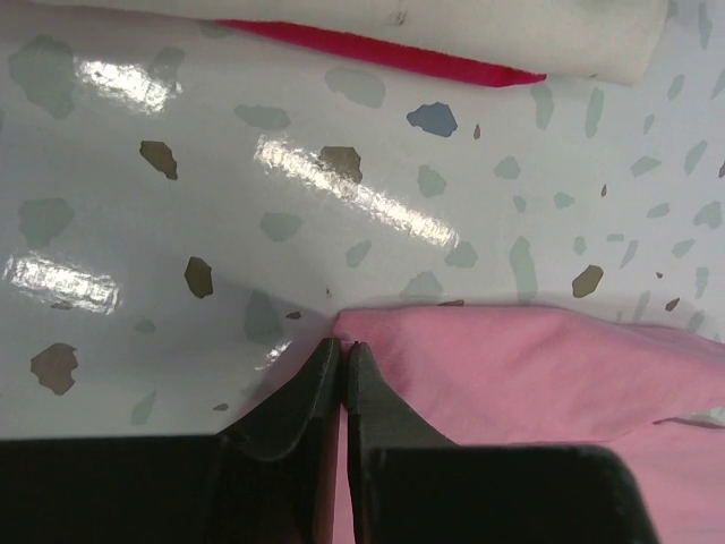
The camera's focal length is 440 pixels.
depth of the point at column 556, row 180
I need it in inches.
7.2in
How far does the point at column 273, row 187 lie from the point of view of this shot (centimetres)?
14.3cm
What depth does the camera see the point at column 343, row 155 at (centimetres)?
14.8cm
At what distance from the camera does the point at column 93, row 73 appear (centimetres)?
11.7cm
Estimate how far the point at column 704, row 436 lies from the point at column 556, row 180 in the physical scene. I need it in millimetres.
185mm
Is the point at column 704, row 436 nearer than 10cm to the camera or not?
No
